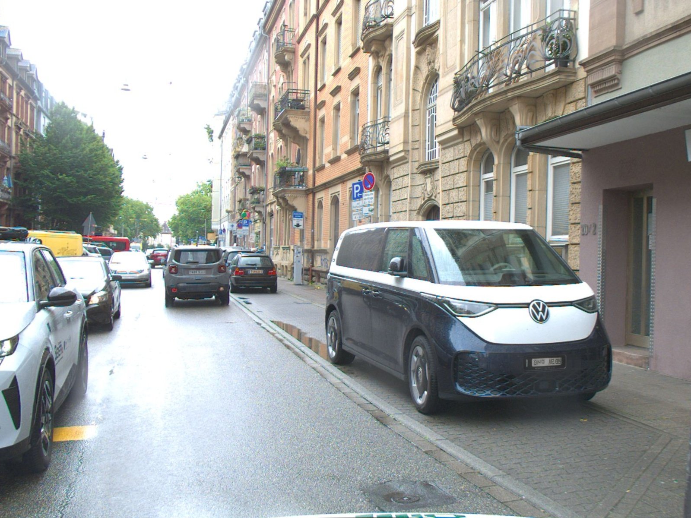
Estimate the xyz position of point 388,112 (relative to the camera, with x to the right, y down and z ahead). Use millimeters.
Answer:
(1316, -4297, 21419)

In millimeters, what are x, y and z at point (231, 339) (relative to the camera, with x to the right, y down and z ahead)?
(-2061, 1381, 12732)

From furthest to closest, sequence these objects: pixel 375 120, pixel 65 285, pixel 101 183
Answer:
1. pixel 101 183
2. pixel 375 120
3. pixel 65 285

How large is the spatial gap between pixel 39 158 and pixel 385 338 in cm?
6119

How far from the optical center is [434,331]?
21.7 feet

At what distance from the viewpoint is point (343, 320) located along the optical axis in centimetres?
955

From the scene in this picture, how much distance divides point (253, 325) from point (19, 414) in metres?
10.3

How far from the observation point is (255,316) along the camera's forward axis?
55.9 ft

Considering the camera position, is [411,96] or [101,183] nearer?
[411,96]

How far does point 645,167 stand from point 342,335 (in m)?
4.64

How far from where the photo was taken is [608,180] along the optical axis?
32.7ft

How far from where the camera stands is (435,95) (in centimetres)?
1807

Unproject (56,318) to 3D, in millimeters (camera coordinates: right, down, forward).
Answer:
(-2431, 481, 5977)

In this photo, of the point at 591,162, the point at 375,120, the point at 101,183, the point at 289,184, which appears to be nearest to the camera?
the point at 591,162

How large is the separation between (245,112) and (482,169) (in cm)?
4849

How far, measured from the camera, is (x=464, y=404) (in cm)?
695

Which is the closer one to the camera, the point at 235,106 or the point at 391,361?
the point at 391,361

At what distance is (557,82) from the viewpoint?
11.2m

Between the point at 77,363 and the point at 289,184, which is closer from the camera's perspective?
the point at 77,363

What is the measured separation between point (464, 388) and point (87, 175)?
2350 inches

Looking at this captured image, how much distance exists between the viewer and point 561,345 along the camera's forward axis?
638cm

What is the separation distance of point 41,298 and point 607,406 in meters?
5.24

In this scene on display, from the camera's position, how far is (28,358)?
4.74m
